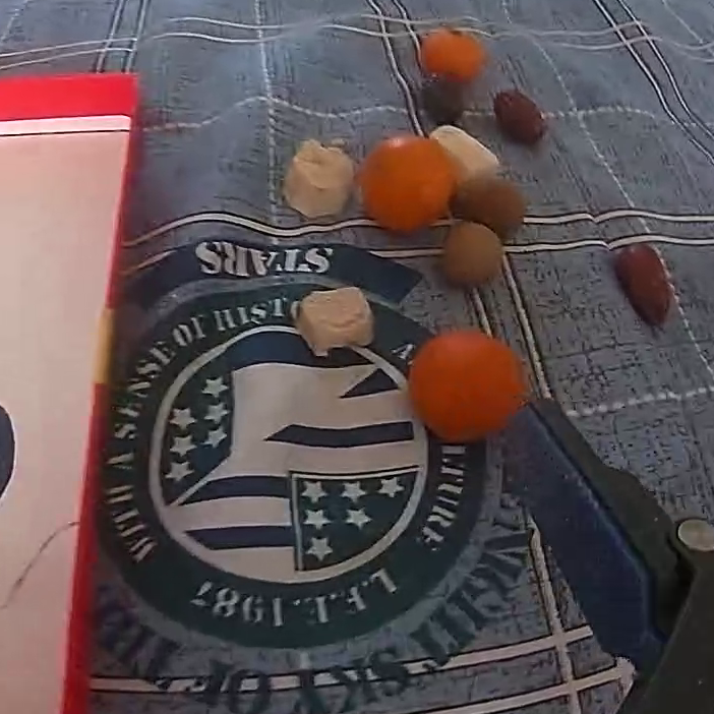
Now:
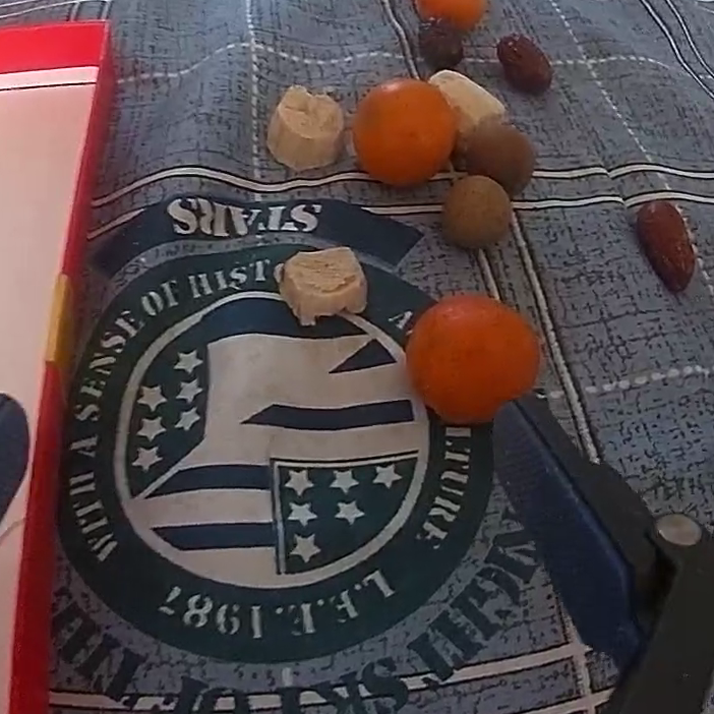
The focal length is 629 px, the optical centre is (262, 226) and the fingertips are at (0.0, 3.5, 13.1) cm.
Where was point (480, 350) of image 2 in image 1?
[473, 378]
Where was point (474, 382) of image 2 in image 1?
[468, 406]
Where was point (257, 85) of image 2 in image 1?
[274, 138]
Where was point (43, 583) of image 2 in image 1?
[86, 580]
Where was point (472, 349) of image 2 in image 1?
[466, 377]
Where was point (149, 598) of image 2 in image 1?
[182, 592]
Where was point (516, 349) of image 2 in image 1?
[505, 377]
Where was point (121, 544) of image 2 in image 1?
[157, 545]
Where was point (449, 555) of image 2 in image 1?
[445, 556]
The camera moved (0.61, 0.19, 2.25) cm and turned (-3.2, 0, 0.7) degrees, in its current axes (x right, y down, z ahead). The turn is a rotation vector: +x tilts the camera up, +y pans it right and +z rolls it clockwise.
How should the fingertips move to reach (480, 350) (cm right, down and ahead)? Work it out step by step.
Match in image 1: (473, 378)
Lens distortion: too large to triangulate
Estimated depth ≈ 13.7 cm
Right of the camera ≈ 5.0 cm
Down from the camera ≈ 2.9 cm
From the fingertips = (right, down, depth) - fingertips = (5.0, 2.9, 13.7) - (0.0, 3.5, 13.1) = (5.0, -0.6, 0.6) cm
Between the fingers? no
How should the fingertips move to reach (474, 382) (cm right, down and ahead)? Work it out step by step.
Match in image 1: (468, 406)
Lens distortion: too large to triangulate
Estimated depth ≈ 13.7 cm
Right of the camera ≈ 4.9 cm
Down from the camera ≈ 3.6 cm
From the fingertips = (right, down, depth) - fingertips = (4.9, 3.6, 13.7) - (0.0, 3.5, 13.1) = (4.9, 0.1, 0.6) cm
Between the fingers? maybe
